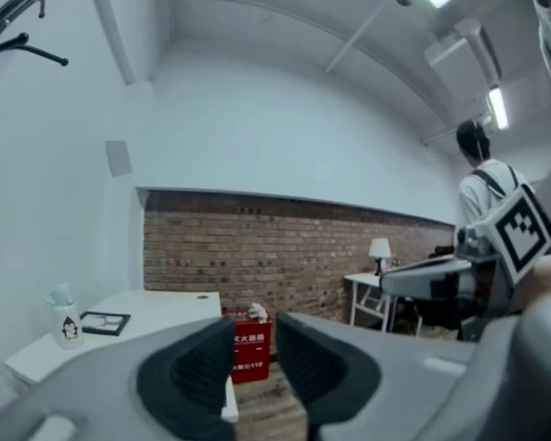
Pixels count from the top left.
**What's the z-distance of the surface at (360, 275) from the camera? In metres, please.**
1.510 metres.

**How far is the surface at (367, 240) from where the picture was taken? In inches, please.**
65.1 inches.

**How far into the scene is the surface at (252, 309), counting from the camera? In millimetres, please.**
1031 millimetres.

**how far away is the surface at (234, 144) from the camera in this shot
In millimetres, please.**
1099 millimetres.

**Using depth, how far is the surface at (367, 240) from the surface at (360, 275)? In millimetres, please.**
365 millimetres.

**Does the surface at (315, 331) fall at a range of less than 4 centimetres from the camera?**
No.

